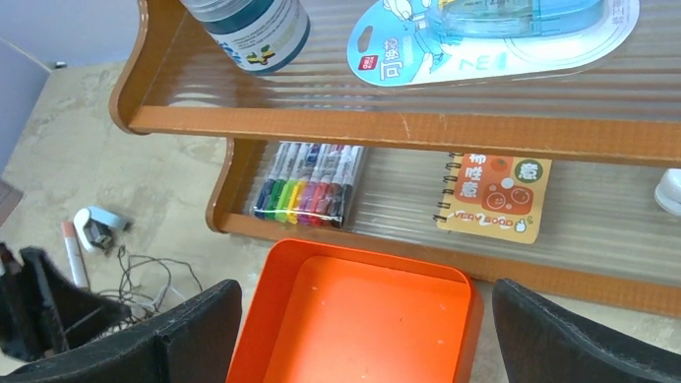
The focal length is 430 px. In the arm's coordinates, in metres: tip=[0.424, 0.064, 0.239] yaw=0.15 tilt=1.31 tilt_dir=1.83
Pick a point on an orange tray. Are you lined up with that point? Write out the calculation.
Orange tray: at (348, 379)
Spot straight below the gripper: (460, 353)
Offset right in the image ≈ -0.108 m
Offset up in the image ≈ -0.010 m
Image right, in the arm's axes = (cos(yaw), sin(yaw)) = (cos(0.15), sin(0.15)) = (0.989, 0.149)
Image up, in the arm's axes = (-sin(yaw), cos(yaw)) = (-0.149, 0.989)
Move = offset right · image right + offset up · image up = -0.108 · (0.989, 0.149) + (-0.010) · (-0.149, 0.989) = (-0.105, -0.026) m
New position = tip + move = (0.424, 0.064) + (-0.105, -0.026) = (0.319, 0.038) m
Distance to move = √((-0.105)² + (-0.026)²) = 0.108 m
Lined up (within 0.02 m)? 0.108 ≥ 0.02, so no
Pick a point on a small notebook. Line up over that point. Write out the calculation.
Small notebook: at (496, 184)
Spot straight below the gripper: (460, 353)
Offset right in the image ≈ 0.038 m
Offset up in the image ≈ 0.138 m
Image right, in the arm's axes = (cos(yaw), sin(yaw)) = (cos(0.15), sin(0.15)) = (0.989, 0.149)
Image up, in the arm's axes = (-sin(yaw), cos(yaw)) = (-0.149, 0.989)
Move = offset right · image right + offset up · image up = 0.038 · (0.989, 0.149) + 0.138 · (-0.149, 0.989) = (0.017, 0.142) m
New position = tip + move = (0.424, 0.064) + (0.017, 0.142) = (0.441, 0.206) m
Distance to move = √(0.017² + 0.142²) = 0.143 m
Lined up already (within 0.02 m)? 0.143 ≥ 0.02, so no
